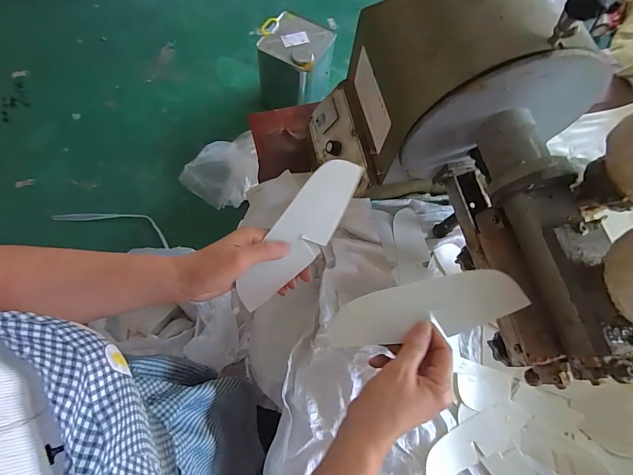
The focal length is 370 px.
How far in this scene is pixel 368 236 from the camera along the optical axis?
0.583 meters

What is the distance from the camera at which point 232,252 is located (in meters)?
0.363

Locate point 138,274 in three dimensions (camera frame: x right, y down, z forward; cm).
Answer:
(-17.8, 3.7, 35.9)

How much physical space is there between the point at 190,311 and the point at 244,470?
2.110 feet

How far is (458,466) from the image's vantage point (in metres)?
0.552

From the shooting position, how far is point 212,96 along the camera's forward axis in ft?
5.189

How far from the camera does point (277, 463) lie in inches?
20.42

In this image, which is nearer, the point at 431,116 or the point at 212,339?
the point at 431,116

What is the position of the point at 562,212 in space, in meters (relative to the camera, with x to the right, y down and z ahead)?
(0.265, -0.027, 0.415)

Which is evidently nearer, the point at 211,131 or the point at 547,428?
the point at 547,428

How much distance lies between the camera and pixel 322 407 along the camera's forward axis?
1.806ft

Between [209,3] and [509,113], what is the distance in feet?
6.082

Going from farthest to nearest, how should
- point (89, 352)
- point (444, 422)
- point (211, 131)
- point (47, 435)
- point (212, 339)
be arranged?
point (211, 131), point (212, 339), point (444, 422), point (89, 352), point (47, 435)

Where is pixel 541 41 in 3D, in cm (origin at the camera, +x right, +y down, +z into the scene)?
(21.9, -19.1, 37.4)

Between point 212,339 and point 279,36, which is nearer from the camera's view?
point 212,339

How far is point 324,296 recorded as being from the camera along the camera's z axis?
0.581m

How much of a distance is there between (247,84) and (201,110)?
0.230m

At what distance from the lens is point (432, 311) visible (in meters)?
0.382

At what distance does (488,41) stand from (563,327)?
29.9 cm

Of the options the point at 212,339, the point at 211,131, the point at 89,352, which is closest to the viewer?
the point at 89,352

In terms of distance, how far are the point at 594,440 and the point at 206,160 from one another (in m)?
1.217

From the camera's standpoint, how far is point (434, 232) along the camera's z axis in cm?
63.7

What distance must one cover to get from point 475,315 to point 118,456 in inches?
12.93
